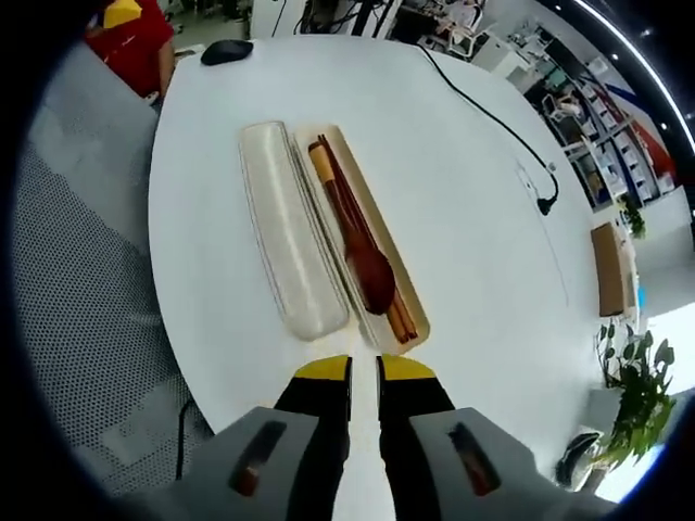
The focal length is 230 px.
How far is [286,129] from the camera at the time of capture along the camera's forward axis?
0.23 metres

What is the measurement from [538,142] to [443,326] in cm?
66.7

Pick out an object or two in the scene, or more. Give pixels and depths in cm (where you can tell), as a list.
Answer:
- dark wooden spoon [364, 258]: 19.4 cm
- black mouse [227, 50]
- white round table [479, 206]: 28.3 cm
- black cable [491, 117]
- long beige cutlery case [407, 313]: 19.2 cm
- grey mesh chair [76, 239]

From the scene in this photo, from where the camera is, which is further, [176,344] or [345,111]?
[345,111]

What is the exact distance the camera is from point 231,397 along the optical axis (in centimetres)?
14.7

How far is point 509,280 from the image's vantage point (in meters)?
0.27

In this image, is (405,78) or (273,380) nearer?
(273,380)

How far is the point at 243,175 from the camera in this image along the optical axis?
204mm

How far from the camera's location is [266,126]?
0.23 meters

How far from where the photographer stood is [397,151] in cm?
26.7

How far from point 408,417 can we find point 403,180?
242 millimetres

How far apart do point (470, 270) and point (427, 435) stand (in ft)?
0.76

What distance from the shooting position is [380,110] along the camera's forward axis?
28.5 centimetres

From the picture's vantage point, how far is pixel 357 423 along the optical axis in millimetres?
169

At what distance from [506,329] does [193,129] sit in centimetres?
47.5

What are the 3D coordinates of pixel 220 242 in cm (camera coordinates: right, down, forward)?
(-12.5, -1.1, 18.1)

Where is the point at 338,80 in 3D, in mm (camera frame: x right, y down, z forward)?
(-32, -273, 284)

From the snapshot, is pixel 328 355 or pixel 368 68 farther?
pixel 368 68
